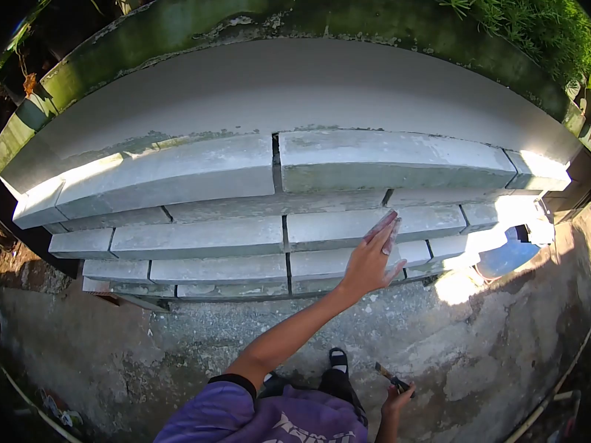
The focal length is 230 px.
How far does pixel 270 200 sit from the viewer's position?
22.26 inches

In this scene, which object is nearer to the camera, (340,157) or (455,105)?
(340,157)

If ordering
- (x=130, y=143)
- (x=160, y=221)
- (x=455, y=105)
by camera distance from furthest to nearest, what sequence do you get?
(x=160, y=221) → (x=455, y=105) → (x=130, y=143)

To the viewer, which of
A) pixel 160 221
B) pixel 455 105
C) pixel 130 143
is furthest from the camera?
pixel 160 221

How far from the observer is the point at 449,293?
4.749ft

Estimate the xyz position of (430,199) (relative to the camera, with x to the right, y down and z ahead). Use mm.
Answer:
(417, -69, 613)

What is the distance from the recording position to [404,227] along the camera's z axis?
0.592m

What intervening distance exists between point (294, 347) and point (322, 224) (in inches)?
12.93

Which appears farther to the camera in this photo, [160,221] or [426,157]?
[160,221]

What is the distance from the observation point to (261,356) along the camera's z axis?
360 mm

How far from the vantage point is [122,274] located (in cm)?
78.0

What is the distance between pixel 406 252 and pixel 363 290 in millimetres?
556

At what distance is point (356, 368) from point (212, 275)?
45.33 inches

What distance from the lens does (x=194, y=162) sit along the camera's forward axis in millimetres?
358

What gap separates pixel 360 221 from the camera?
61.4cm

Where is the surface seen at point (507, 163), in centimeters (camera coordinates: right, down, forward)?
(54.2, -15.3, 37.5)

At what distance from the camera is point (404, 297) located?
58.14 inches

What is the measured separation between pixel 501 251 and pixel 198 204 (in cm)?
185.7

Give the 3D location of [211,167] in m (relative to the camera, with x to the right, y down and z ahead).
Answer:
(-0.139, -0.089, 0.350)

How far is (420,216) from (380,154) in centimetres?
36.3

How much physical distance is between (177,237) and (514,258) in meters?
1.970

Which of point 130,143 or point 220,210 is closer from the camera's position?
point 130,143

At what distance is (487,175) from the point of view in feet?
1.234
